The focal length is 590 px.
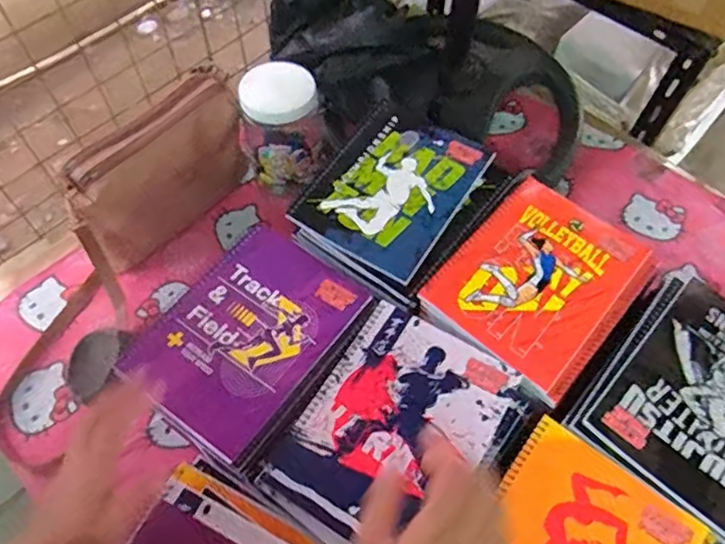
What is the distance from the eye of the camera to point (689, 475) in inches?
18.94

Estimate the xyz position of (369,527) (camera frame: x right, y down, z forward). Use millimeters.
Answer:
(4, 155, 355)

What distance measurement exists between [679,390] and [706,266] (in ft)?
1.061

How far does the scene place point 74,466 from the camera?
390 mm

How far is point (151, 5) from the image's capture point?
0.731 m

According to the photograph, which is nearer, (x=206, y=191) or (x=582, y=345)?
(x=582, y=345)

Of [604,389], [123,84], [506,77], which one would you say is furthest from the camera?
[506,77]

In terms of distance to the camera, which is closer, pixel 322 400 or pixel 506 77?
pixel 322 400

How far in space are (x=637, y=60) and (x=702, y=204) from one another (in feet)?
1.060

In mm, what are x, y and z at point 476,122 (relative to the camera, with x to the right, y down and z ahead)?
(165, -215, 844)

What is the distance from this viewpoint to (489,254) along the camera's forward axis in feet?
1.926

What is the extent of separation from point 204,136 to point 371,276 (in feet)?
1.005

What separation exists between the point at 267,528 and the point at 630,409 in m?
0.321

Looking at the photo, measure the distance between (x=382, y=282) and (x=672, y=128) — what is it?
24.60 inches

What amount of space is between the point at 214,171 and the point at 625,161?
1.936 feet

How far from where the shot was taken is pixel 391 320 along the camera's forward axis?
554 mm

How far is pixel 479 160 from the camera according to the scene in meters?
0.649

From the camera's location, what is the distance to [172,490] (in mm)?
482

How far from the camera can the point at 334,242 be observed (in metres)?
0.602

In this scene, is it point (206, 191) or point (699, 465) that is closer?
point (699, 465)

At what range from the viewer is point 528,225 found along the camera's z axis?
60.7 cm

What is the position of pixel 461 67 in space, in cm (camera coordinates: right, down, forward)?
(13.8, -28.5, 81.6)

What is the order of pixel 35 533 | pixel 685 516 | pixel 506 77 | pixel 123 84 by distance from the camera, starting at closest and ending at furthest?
pixel 35 533 < pixel 685 516 < pixel 123 84 < pixel 506 77
